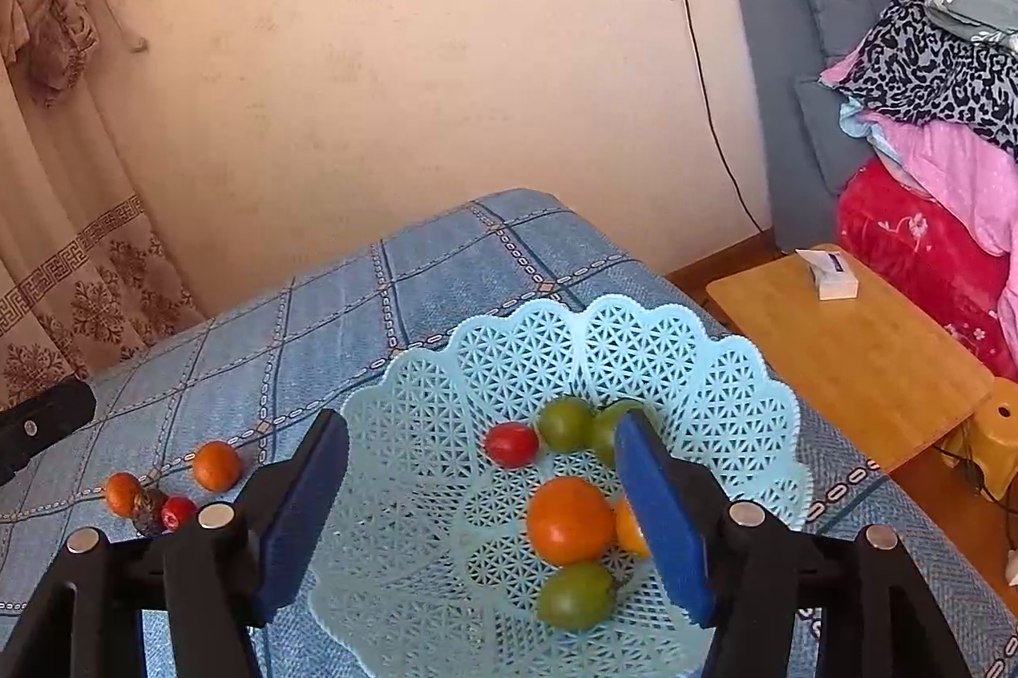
farther object (the pale blue lattice basket | the orange): the pale blue lattice basket
the red tomato width (real): 2.5 centimeters
distance camera to the tissue box: 82.3 centimeters
the red tomato compared to the low wooden table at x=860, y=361, nearer: the red tomato
